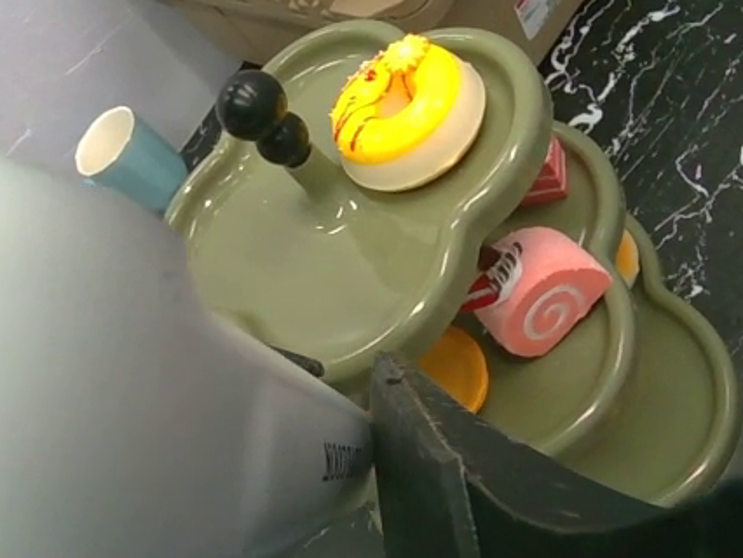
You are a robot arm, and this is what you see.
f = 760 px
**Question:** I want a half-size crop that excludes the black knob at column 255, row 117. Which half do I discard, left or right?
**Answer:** Left.

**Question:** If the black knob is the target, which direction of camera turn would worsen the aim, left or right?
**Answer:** Right.

